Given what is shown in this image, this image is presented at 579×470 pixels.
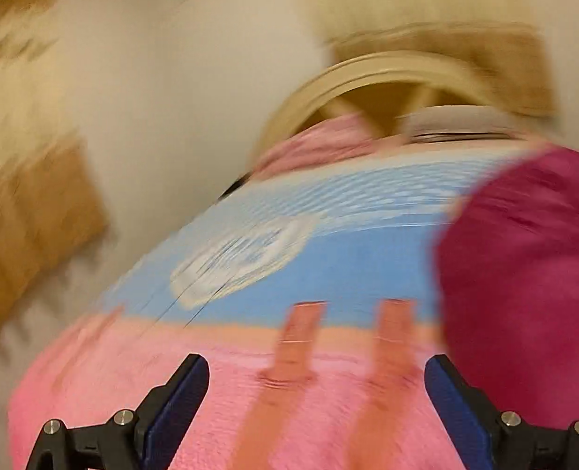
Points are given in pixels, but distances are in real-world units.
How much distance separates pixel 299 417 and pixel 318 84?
1768 mm

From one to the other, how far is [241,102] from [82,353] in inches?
72.33

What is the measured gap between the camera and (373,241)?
471mm

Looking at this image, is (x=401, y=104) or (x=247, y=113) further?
(x=247, y=113)

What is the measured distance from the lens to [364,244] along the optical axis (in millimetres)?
468

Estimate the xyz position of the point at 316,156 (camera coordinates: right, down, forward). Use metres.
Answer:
(0.120, -0.372, 1.326)

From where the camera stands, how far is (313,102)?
5.459ft

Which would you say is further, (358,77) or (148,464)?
(358,77)

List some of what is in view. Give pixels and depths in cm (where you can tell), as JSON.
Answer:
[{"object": "folded magenta puffer jacket", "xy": [560, 305]}, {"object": "pink-and-blue bedspread", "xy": [293, 459], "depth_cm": 17.4}]

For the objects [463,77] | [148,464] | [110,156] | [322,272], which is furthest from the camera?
[110,156]

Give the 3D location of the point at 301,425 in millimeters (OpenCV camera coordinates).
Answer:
(8, 157, 205)

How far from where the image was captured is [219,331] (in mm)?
368

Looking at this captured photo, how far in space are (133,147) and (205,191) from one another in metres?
0.742

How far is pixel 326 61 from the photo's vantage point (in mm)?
1558

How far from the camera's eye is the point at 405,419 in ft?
0.580

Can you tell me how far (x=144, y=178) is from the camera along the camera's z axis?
172.6 cm

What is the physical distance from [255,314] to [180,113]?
211.7cm

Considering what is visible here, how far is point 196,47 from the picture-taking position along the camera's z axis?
176.5cm
